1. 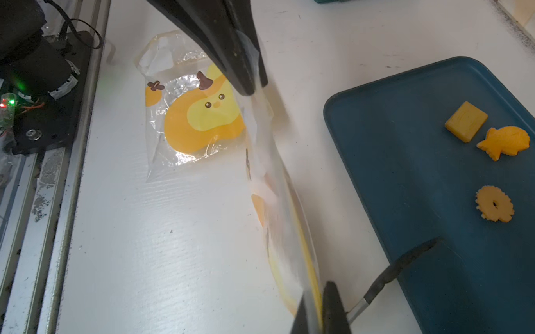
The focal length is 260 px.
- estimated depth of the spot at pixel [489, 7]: 41.1 centimeters.
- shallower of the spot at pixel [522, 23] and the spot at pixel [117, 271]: The spot at pixel [117, 271].
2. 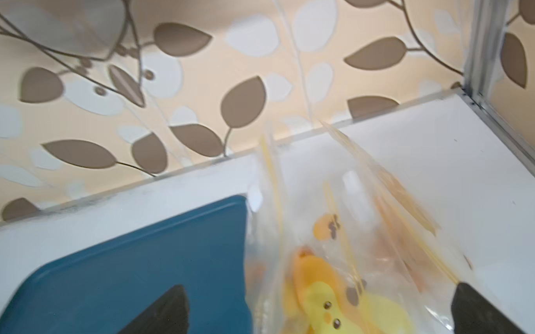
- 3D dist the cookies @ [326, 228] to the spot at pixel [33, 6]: 48.7 centimeters.
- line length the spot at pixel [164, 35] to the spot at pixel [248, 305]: 37.3 centimeters.
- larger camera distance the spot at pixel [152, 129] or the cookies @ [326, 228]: The spot at pixel [152, 129].
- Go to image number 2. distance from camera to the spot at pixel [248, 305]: 32.7 centimeters.
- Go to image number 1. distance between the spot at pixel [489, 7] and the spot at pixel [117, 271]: 68.4 centimeters.
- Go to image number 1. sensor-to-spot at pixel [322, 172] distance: 31.6 centimeters.
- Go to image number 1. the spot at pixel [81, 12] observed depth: 50.5 centimeters.
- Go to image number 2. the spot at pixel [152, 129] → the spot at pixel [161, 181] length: 10.1 centimeters.
